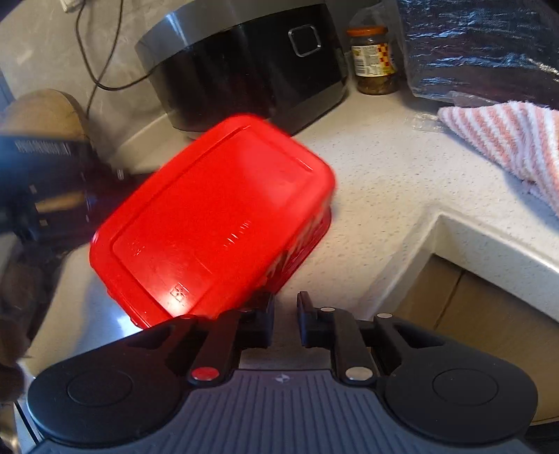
**Is the spot at (x=194, y=256) less than 0.3 m out from the lens?**
Yes

**Give the depth of the spot at (x=465, y=235) relative to the camera.**
0.175 m

**please estimate depth for the spot at (x=225, y=328)**
0.078 m

**Quick one: depth of the spot at (x=491, y=195)?**
0.180 m

**Which one is closer up, the spot at (x=382, y=125) or the spot at (x=143, y=105)?**
The spot at (x=382, y=125)

**i need the depth for the spot at (x=389, y=210)**
0.211 m

